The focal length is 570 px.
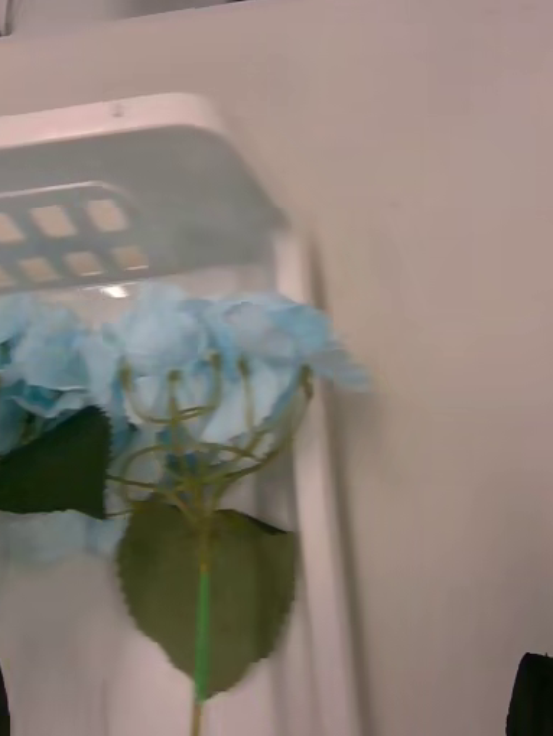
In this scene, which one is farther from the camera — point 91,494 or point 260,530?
point 260,530

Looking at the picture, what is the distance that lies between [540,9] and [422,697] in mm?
402

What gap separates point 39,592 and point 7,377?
12.9 cm

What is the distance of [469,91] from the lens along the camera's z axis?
1.140ft

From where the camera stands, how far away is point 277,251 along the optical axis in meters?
0.287

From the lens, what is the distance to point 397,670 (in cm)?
27.6

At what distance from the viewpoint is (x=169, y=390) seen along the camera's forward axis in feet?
0.734

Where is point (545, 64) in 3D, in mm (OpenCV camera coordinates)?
(161, -182, 349)

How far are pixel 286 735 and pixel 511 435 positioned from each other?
0.189 m

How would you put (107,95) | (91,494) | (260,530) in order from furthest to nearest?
(107,95)
(260,530)
(91,494)

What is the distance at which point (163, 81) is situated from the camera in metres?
0.362

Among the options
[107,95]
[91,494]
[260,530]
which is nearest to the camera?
[91,494]

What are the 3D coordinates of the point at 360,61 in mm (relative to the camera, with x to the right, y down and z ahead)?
(51, -189, 357)

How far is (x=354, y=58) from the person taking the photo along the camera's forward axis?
357 mm

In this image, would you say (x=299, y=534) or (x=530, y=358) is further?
(x=530, y=358)

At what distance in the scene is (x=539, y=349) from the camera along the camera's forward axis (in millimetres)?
309

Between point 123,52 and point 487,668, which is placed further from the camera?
point 123,52

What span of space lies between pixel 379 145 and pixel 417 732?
0.320m

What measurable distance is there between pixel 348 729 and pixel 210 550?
0.096m

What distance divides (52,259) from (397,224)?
19.1 centimetres

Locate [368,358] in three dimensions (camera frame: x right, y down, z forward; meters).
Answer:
(0.051, -0.005, 0.313)

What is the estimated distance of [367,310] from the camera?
0.320 meters

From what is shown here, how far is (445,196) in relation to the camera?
0.333 meters
